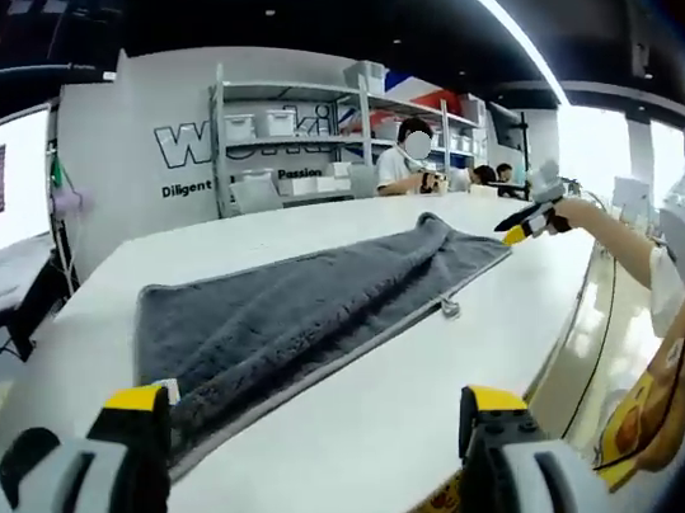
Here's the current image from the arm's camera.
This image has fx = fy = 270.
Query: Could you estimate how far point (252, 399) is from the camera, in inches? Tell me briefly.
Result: The distance between the lens and point (252, 399) is 7.1 in.
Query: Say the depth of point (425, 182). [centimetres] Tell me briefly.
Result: Relative to the camera, point (425, 182) sits at a depth of 160.6 cm.
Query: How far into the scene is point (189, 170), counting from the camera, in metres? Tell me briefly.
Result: Looking through the camera, point (189, 170) is about 2.218 m away.
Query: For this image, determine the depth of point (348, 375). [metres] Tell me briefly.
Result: The distance between the lens and point (348, 375) is 0.220 m.
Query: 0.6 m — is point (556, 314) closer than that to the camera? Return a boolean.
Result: true
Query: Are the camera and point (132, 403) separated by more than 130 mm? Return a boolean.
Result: false
